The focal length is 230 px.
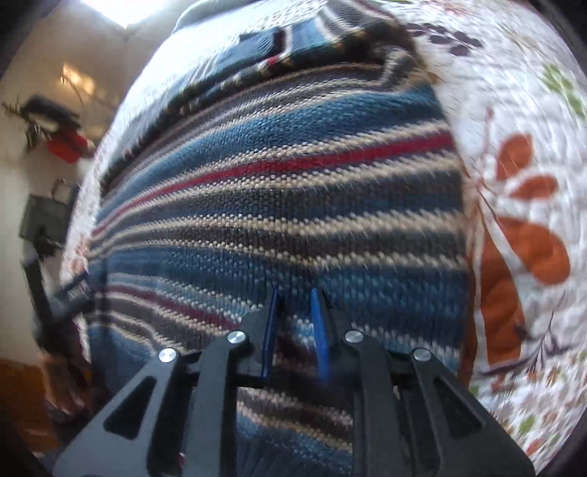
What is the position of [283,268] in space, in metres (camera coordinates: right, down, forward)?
(-0.006, 0.015, 0.119)

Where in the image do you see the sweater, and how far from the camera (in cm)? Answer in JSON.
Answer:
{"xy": [278, 191], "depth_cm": 13.0}

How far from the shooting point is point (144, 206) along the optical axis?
0.672ft

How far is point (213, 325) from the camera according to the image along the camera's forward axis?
12.7cm

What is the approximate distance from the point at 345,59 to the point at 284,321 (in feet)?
0.627

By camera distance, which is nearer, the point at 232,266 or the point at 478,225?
the point at 478,225

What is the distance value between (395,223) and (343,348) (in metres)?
0.060

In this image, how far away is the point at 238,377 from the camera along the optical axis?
6.5 cm

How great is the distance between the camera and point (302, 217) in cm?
12.1

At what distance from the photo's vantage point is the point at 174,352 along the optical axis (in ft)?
0.216

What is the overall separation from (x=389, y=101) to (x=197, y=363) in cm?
16.2

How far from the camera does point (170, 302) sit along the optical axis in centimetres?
14.9

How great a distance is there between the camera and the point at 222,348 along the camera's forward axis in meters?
0.072

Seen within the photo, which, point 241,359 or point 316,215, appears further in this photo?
point 316,215

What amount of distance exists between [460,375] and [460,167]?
0.105m

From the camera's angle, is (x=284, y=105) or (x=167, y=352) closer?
(x=167, y=352)

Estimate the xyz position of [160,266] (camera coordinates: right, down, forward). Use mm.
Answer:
(-113, 21, 166)

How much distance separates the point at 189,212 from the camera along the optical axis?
0.163 metres
